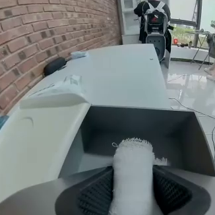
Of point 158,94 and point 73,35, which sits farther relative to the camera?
point 73,35

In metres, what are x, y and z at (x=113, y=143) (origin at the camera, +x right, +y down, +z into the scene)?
(0.006, 0.049, 0.129)

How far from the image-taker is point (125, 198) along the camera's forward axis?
6.1 cm

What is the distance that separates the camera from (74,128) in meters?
0.087

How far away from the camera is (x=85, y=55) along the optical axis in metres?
0.677

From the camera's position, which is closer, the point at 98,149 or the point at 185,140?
the point at 185,140

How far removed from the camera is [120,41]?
2.162 m

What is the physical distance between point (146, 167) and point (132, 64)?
0.384 m

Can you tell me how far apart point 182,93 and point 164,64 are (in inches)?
47.36

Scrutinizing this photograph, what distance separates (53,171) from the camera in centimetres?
6.2

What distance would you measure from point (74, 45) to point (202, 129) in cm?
97.4

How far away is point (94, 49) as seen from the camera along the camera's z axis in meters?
0.851

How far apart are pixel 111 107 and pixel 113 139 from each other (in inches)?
2.00

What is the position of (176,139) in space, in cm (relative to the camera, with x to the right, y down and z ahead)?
(9.2, 4.3, 10.9)

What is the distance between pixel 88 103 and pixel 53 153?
57 mm

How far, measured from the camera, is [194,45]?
74.59 inches

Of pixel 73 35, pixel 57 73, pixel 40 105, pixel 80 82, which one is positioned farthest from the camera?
pixel 73 35

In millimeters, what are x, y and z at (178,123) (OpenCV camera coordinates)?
(81, 18, 94)

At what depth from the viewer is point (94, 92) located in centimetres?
27.3

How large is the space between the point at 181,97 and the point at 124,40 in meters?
1.595

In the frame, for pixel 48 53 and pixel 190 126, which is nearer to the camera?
pixel 190 126

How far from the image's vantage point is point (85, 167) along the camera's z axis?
0.116m

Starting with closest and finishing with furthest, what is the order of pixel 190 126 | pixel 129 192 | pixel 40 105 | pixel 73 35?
pixel 129 192 → pixel 190 126 → pixel 40 105 → pixel 73 35
